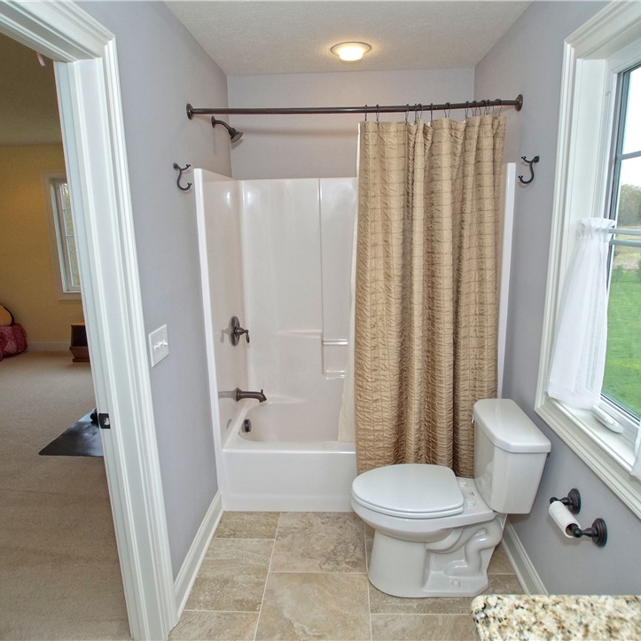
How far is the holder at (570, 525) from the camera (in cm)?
142.4
